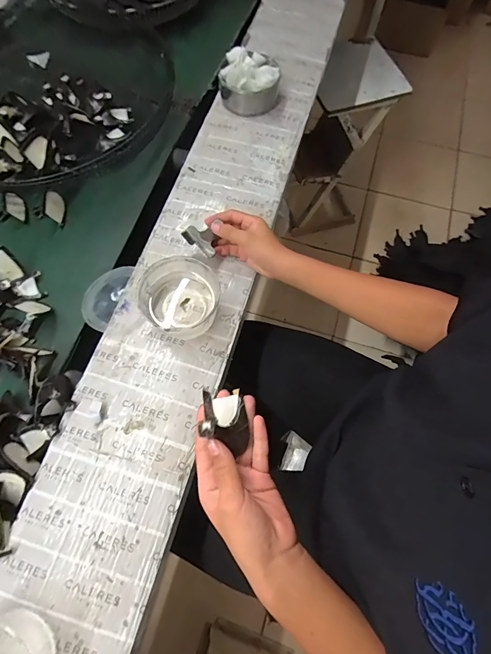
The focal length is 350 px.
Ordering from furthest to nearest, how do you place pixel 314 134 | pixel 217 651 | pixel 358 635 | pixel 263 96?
pixel 314 134 > pixel 217 651 > pixel 263 96 > pixel 358 635

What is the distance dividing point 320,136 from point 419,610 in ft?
5.381

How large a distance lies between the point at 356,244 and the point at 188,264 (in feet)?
4.200

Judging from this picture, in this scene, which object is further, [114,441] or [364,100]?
[364,100]

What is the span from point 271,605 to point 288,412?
0.318m

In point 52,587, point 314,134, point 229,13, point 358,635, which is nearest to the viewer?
point 358,635

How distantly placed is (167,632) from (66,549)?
33.41 inches

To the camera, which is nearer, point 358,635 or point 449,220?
point 358,635

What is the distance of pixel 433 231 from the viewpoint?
157.1 centimetres

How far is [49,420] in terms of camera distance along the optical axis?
523 mm

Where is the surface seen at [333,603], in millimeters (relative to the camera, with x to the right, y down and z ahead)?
(80, 251, 321)

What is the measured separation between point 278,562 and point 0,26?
1243 millimetres

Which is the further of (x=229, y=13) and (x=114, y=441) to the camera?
(x=229, y=13)

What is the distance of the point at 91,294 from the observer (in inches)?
22.90

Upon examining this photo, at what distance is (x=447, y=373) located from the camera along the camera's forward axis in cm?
28.8

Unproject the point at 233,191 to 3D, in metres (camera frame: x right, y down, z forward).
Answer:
(-0.021, -0.249, 0.650)

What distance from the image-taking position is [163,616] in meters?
1.049

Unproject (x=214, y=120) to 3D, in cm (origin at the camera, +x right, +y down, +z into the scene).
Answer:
(-6.3, -42.1, 72.3)

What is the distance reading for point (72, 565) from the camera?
439mm

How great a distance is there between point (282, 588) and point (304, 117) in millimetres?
785

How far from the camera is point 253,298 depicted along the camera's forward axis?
4.889 ft

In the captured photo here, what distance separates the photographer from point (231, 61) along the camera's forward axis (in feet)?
2.284

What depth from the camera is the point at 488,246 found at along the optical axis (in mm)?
1523
